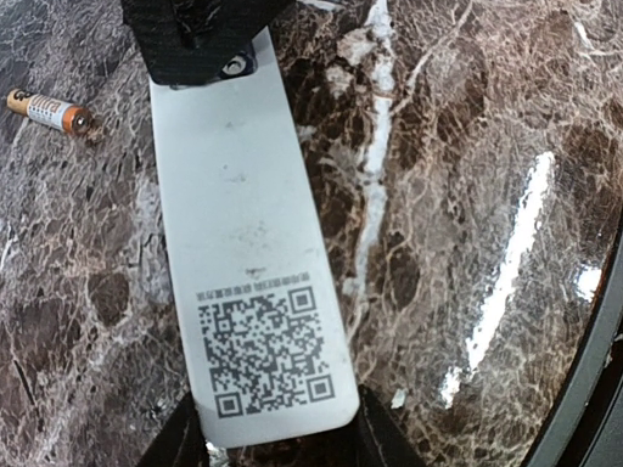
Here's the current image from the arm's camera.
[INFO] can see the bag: No.
